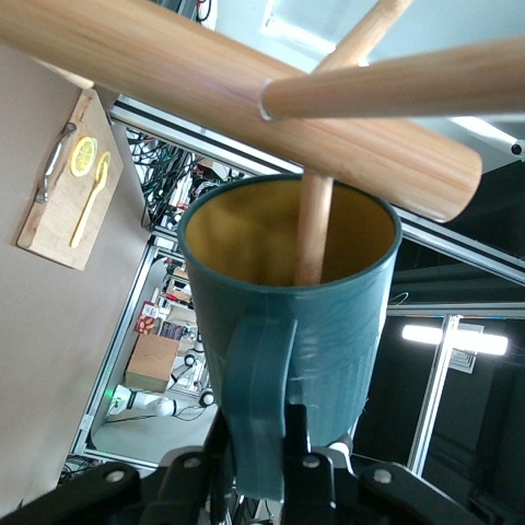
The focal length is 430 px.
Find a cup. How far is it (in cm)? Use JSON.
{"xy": [282, 341], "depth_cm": 11.8}
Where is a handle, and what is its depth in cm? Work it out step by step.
Pixel: (256, 371)
Opposite edges: (222, 403), (284, 408)
Span in pixels = sqrt((284 - 222)^2 + (408 - 403)^2) = 62 px
Actual span ≈ 1.7 cm
Depth = focal length * actual span / span in pixels = 430 * 1.7 / 62 = 11.8 cm
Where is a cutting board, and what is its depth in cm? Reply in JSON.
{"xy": [51, 221], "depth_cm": 59.7}
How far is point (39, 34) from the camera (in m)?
0.104
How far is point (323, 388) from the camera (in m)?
0.146
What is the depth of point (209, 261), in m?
0.164
